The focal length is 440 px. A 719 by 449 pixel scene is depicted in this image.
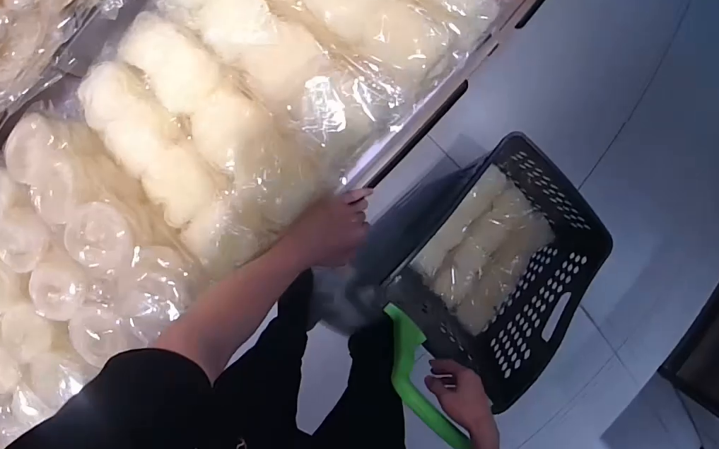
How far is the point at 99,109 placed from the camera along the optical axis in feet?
1.758

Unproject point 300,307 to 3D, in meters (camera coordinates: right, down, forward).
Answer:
(-0.186, 0.272, 1.405)

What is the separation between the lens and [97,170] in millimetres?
521

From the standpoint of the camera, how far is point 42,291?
1.537 feet

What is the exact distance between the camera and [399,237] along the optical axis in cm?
140.2

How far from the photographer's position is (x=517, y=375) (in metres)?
0.855

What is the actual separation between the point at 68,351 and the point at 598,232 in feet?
3.508

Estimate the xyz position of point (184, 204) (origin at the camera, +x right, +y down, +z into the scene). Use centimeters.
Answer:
(-23.3, -2.4, 54.8)

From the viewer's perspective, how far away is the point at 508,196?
1157mm

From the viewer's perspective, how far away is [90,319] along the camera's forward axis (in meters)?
0.481

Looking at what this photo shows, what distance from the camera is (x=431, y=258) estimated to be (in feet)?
3.689

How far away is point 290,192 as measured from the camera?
543 mm

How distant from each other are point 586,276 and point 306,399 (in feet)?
2.207

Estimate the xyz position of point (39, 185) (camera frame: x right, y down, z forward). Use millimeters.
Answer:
(-407, -40, 448)

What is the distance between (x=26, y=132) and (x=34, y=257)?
0.595 ft
